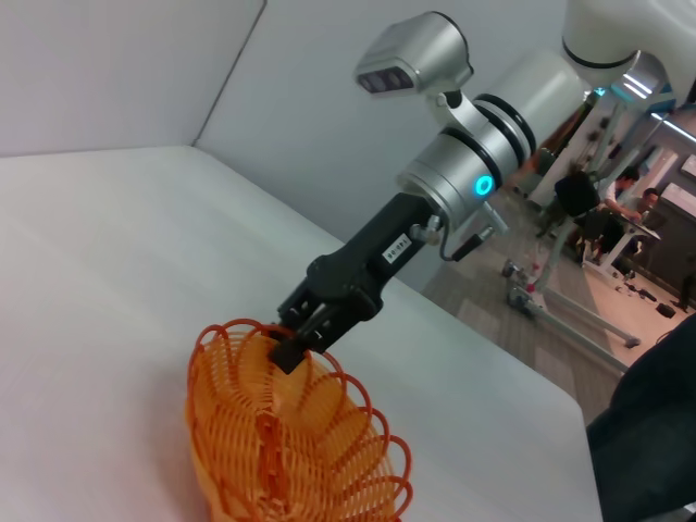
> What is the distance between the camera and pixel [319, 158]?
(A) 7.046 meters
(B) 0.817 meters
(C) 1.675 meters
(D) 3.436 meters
(B) 0.817 meters
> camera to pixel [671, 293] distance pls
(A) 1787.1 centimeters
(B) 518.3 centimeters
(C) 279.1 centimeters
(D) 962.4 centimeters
(B) 518.3 centimeters
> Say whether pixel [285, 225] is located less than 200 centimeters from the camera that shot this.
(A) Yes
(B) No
(A) Yes
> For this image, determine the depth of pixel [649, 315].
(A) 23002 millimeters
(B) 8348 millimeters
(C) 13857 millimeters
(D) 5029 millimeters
(D) 5029 millimeters
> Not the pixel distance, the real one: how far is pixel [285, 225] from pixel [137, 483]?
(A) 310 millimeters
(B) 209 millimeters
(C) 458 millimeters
(C) 458 millimeters
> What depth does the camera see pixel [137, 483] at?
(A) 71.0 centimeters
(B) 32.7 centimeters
(B) 32.7 centimeters
